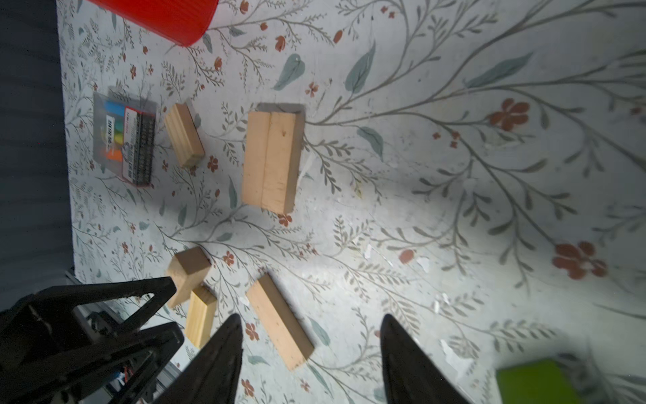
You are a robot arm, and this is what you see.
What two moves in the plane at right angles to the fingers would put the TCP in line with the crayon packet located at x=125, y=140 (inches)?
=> 9.5 inches to the left, 0.6 inches up.
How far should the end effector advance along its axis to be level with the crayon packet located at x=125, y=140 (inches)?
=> Roughly 9.4 inches.
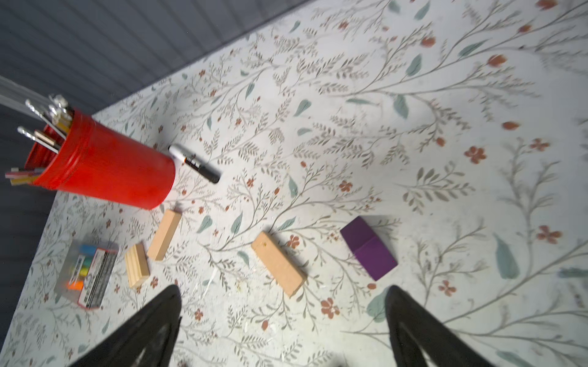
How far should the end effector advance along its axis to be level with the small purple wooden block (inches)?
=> Roughly 3.3 inches.
